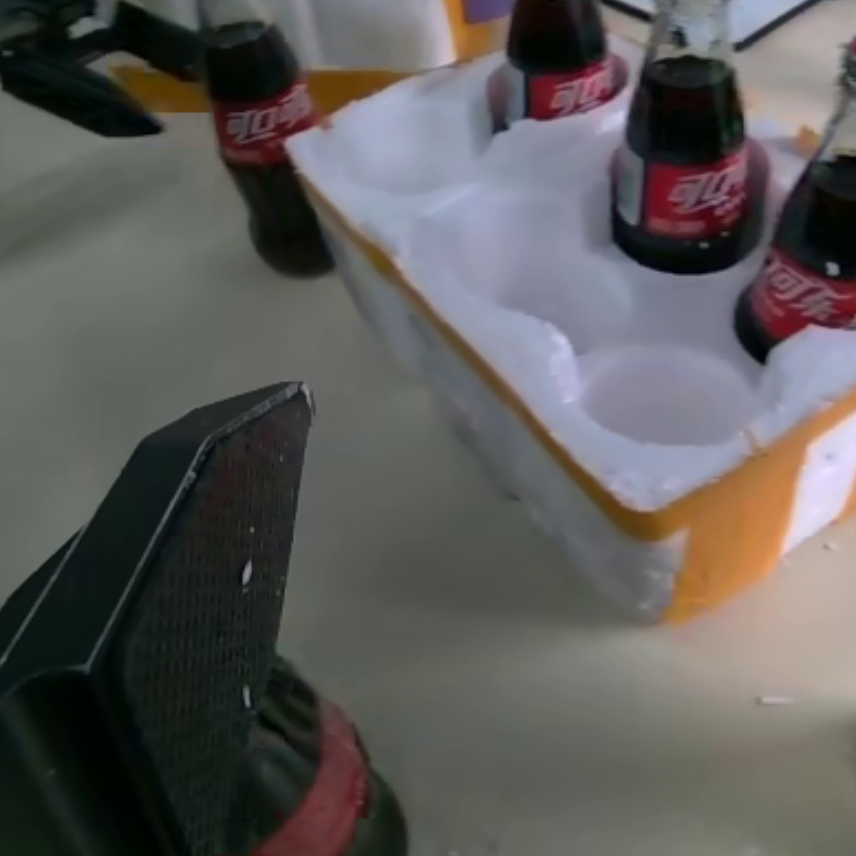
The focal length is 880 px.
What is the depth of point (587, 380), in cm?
30.6
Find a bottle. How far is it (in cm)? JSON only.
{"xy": [259, 93], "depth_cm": 40.1}
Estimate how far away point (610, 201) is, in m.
0.349
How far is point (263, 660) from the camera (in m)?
0.082
